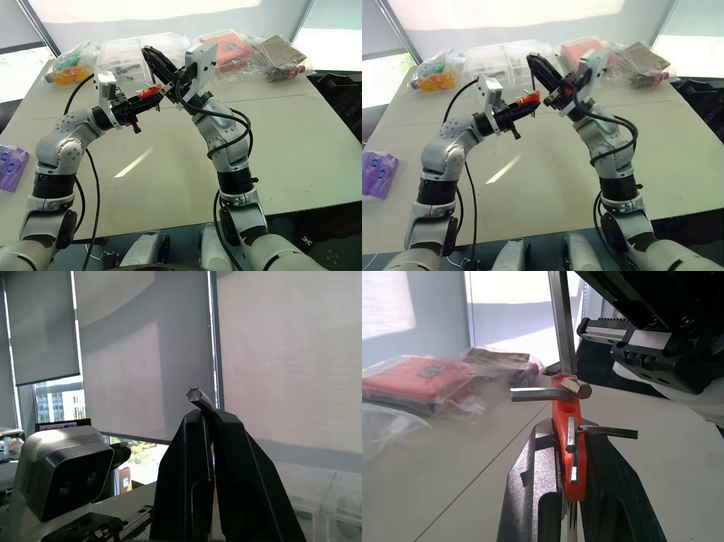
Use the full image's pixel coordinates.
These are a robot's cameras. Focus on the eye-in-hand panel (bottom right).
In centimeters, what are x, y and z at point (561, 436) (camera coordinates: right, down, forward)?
(0.6, 0.9, 7.6)

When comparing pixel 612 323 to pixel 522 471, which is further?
pixel 612 323

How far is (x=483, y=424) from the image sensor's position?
44.5 centimetres

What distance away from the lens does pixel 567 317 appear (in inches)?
3.58

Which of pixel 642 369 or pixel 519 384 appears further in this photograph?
pixel 519 384

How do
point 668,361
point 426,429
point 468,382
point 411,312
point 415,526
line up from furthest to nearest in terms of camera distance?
1. point 411,312
2. point 468,382
3. point 426,429
4. point 415,526
5. point 668,361

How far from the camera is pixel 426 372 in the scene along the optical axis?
0.503 metres

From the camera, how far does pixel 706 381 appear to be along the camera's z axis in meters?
0.100

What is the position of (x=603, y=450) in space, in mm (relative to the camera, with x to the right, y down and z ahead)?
(19, 13, 70)

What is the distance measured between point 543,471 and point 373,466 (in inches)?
14.52

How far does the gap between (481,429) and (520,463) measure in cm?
37.7

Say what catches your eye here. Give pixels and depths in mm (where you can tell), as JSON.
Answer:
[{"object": "straight grey shaft", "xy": [563, 327]}, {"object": "hex key holder", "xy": [581, 466], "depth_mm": 68}]

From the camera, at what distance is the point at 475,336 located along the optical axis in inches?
41.21

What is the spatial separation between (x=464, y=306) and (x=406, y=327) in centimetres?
29.5

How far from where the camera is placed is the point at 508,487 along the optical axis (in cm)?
6.4

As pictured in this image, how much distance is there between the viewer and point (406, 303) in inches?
28.79

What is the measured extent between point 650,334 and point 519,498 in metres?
0.086

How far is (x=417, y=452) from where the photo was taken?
360mm
